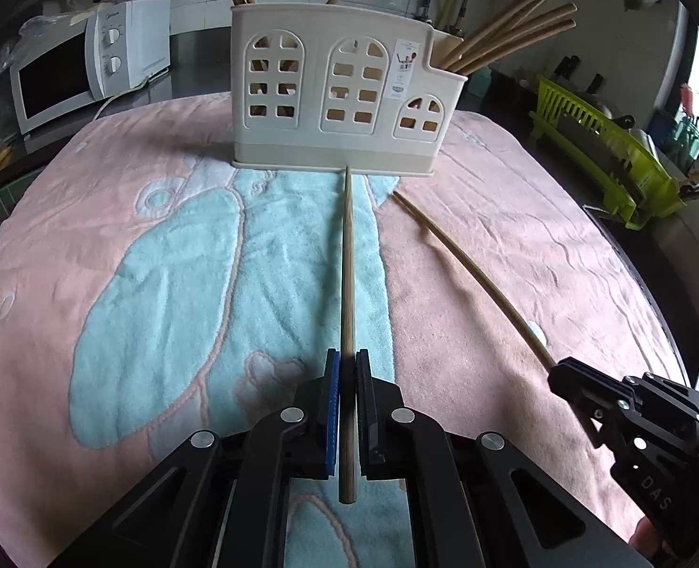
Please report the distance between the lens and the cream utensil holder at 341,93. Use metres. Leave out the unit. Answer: 0.19
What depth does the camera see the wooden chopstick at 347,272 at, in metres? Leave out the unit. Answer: 0.16
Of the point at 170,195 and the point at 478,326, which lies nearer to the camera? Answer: point at 478,326
